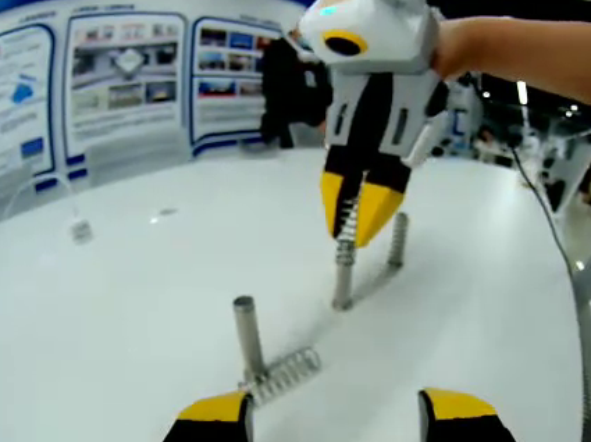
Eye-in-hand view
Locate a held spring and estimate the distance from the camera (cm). <349, 225>, 21.1 cm
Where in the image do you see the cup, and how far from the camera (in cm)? I can't tell, because I don't see any cup.
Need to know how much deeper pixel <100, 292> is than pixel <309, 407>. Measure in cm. Pixel <100, 292> is farther by 11.2 cm.
